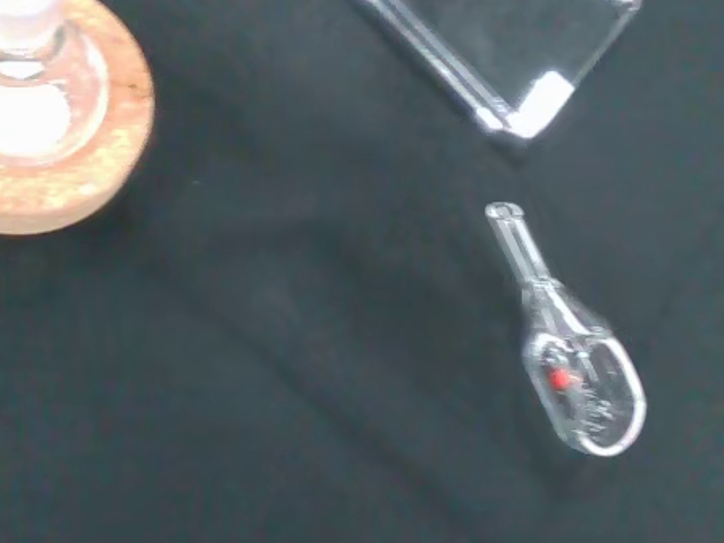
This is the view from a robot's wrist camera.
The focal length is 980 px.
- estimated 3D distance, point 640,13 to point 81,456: 12 inches
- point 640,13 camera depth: 18 inches
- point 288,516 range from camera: 14 inches
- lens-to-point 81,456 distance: 13 inches
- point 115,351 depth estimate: 13 inches
